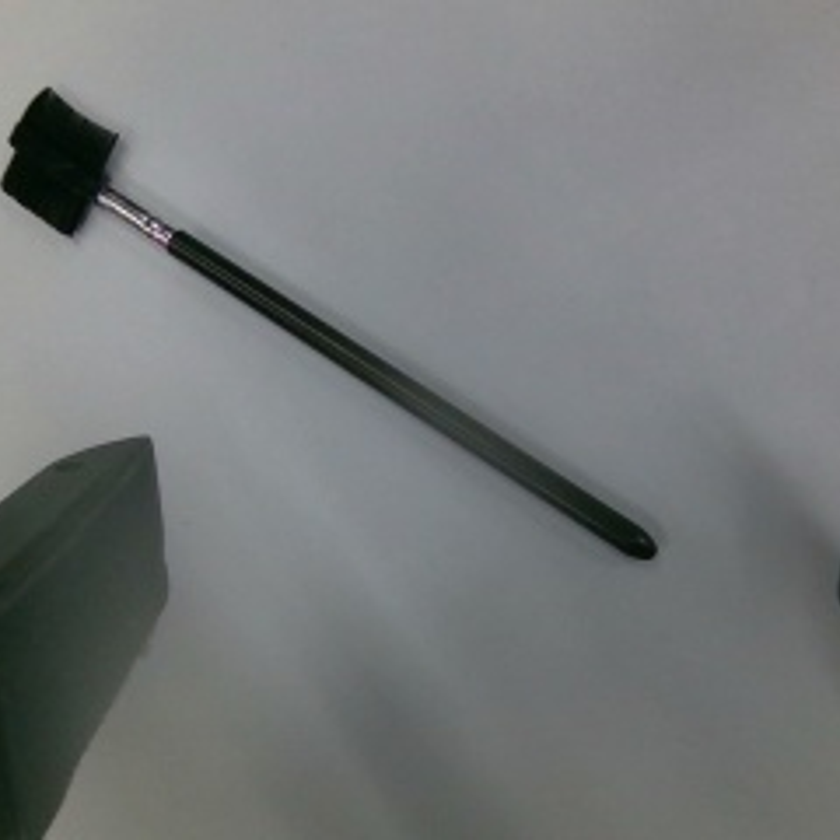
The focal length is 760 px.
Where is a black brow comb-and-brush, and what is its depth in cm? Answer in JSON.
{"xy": [54, 180], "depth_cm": 16.7}
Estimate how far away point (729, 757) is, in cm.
14.0
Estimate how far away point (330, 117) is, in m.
0.153
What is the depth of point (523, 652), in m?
0.149
